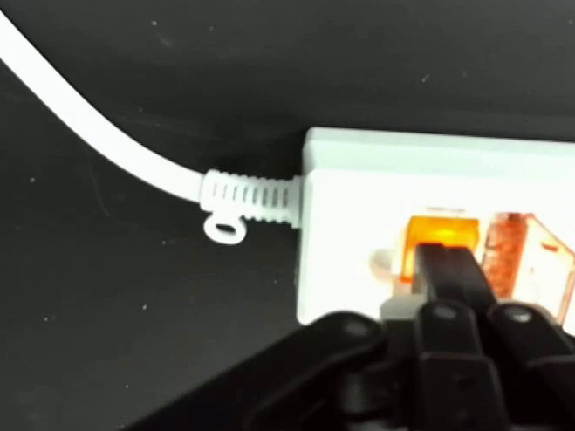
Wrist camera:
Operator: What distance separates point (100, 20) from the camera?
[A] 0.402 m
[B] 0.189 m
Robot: [B] 0.189 m
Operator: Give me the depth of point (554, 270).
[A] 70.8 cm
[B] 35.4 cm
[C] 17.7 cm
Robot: [C] 17.7 cm
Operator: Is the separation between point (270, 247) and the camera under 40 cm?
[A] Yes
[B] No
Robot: [A] Yes
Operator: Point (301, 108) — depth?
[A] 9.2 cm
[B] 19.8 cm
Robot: [B] 19.8 cm
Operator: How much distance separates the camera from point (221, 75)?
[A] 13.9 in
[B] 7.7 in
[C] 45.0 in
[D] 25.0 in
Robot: [B] 7.7 in
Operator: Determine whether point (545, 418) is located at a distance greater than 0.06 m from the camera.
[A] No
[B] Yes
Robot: [B] Yes
